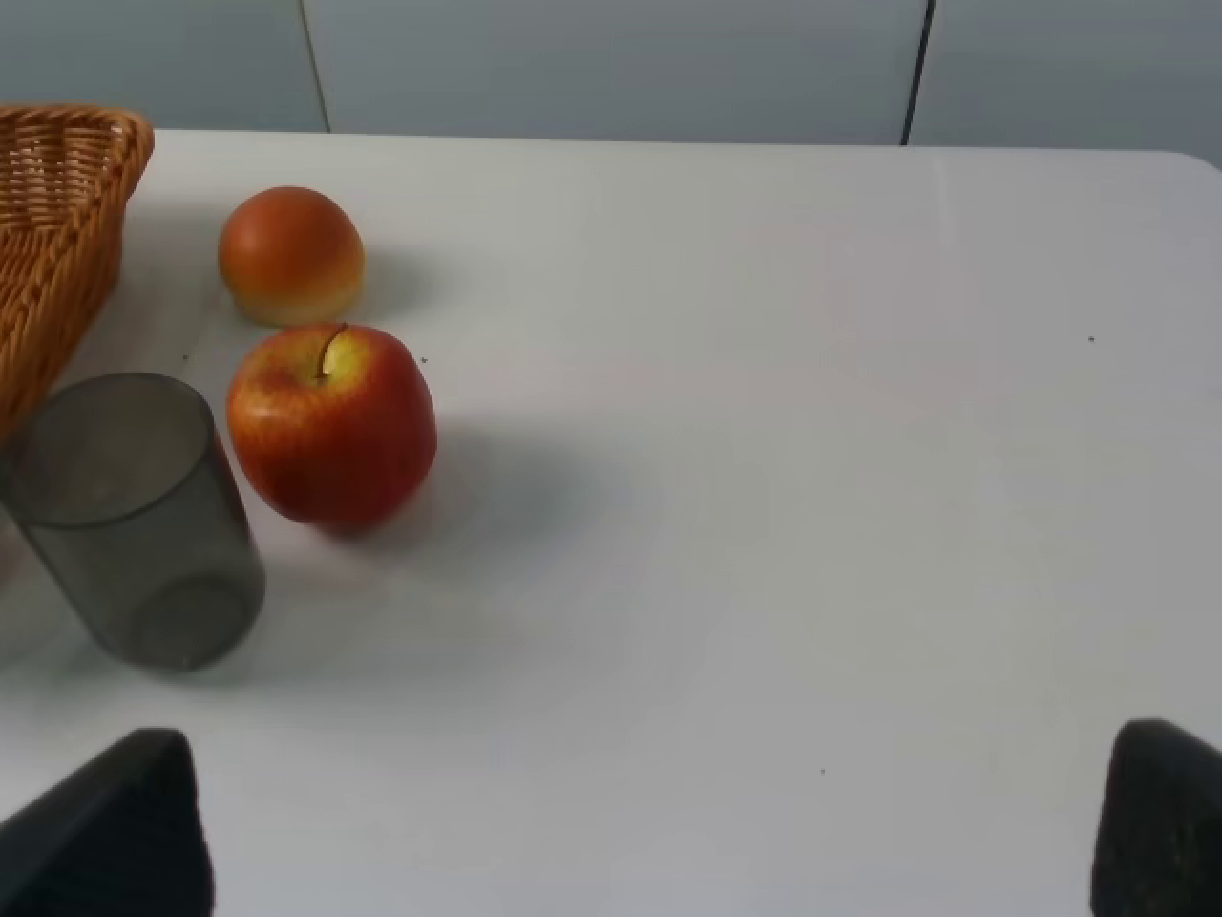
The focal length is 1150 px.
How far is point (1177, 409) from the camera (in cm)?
50.6
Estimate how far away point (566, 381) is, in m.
0.526
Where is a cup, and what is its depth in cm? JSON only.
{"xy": [138, 520], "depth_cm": 35.4}
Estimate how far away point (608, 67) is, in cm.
77.3
